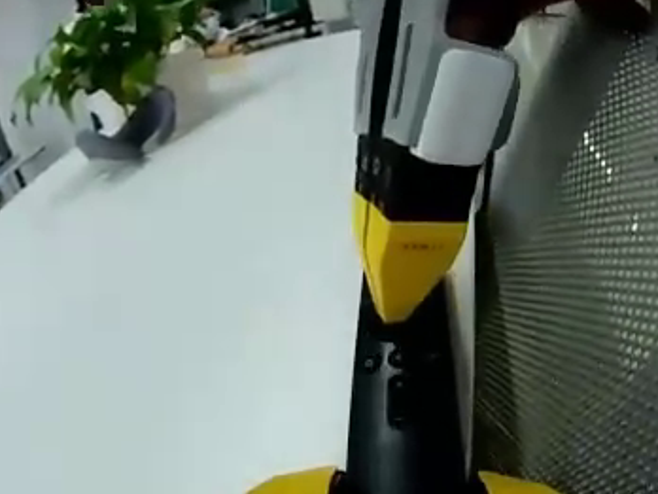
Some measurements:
### Say which is nearer to the lens: the remote @ x=403, y=440 or the bench @ x=110, y=392.
remote

### Any idea how far the remote @ x=403, y=440 is from the bench @ x=110, y=392 (mm)? Leave out the unit.
167

### depth of the spot at x=547, y=57
Measure in mm. Leave out the unit.
179

### I need to know: is the spot at x=329, y=441 over 79 mm from the camera?
Yep.

### Depth to the spot at x=104, y=233, please. Measure in mm. Leave out the unit.
365

